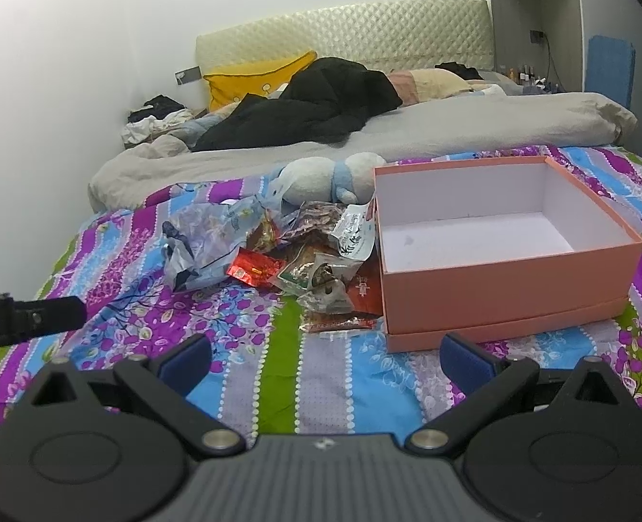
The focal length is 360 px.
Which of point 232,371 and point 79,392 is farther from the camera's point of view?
point 232,371

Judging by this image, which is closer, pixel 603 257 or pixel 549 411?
pixel 549 411

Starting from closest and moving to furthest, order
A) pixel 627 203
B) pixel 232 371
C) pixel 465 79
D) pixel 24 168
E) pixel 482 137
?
1. pixel 232 371
2. pixel 627 203
3. pixel 482 137
4. pixel 24 168
5. pixel 465 79

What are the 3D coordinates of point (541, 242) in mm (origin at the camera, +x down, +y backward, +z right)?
(-31, -536, 384)

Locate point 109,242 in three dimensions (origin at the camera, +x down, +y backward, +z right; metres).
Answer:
(-0.044, -0.804, -0.546)

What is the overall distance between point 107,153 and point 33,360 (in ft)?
5.107

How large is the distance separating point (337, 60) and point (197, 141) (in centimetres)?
56.3

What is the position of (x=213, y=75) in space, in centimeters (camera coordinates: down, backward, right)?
(-107.6, -181.4, -63.0)

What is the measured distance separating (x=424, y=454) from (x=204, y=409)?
0.400 m

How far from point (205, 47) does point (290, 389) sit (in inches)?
85.67

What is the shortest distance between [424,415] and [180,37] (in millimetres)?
2419

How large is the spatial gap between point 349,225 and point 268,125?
0.577 metres

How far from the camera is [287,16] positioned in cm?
173.7

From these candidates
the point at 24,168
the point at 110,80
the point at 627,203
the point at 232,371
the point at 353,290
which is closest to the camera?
the point at 232,371

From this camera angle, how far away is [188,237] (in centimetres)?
60.1

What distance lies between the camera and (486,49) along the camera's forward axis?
1768mm

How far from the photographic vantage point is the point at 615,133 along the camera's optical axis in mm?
842

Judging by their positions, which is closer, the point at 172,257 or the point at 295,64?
the point at 172,257

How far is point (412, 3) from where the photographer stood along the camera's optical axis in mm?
1653

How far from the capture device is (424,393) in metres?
0.356

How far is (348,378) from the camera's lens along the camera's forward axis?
39.5cm

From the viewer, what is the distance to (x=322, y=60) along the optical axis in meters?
1.114

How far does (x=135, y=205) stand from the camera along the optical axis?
89.1cm
